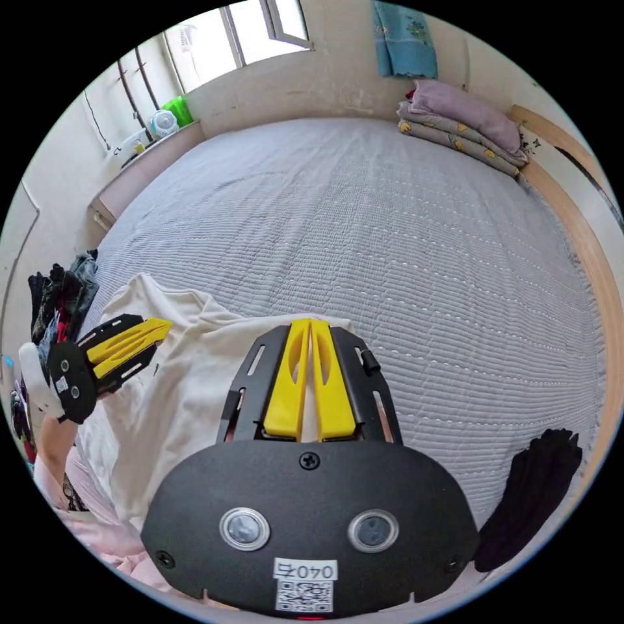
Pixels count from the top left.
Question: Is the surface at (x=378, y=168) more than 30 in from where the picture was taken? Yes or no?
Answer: No.

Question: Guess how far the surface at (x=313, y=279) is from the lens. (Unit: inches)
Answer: Approx. 9.5 in.

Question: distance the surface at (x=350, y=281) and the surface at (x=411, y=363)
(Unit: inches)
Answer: Approx. 5.0 in.

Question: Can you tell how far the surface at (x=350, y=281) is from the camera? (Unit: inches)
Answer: Approx. 9.1 in.

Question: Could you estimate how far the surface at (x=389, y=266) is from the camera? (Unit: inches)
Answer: Approx. 9.2 in.

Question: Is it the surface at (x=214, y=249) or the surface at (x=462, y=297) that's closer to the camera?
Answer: The surface at (x=462, y=297).

